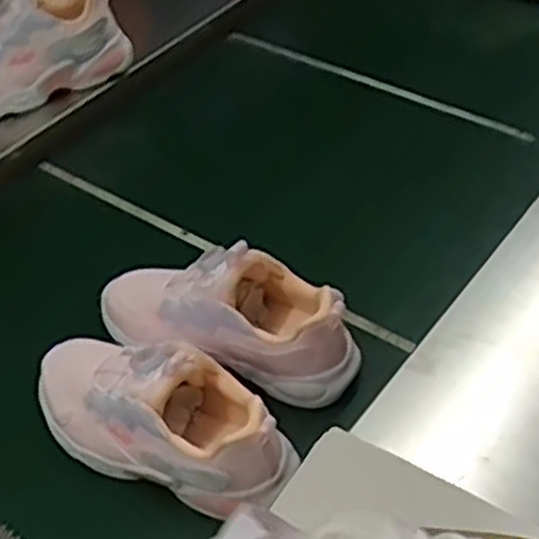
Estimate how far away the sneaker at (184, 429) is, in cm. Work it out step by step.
Opposite edges: (40, 363), (299, 466)
Actual span across the line of sight ~ 20.1 cm
Span in pixels = sqrt((299 - 40)**2 + (466 - 363)**2) = 279 px
Focal length ~ 790 px
Distance = focal length * actual span / span in pixels = 790 * 20.1 / 279 = 56.9 cm
